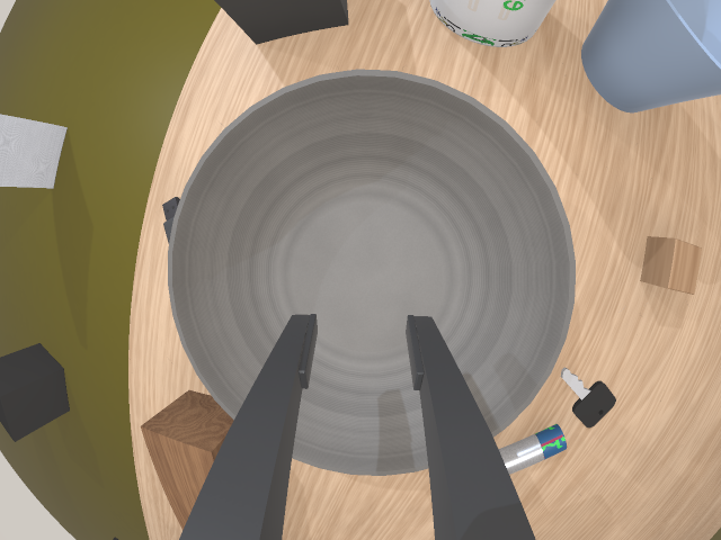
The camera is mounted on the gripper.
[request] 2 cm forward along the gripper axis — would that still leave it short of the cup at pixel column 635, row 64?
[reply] Yes.
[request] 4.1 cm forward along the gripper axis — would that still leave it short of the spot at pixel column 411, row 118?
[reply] Yes.
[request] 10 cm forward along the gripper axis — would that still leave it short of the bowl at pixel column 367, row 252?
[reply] No.
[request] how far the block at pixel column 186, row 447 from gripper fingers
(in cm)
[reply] About 12.2 cm.
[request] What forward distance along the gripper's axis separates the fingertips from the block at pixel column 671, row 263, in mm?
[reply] About 13 mm.
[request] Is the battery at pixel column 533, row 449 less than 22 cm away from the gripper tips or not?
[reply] Yes.
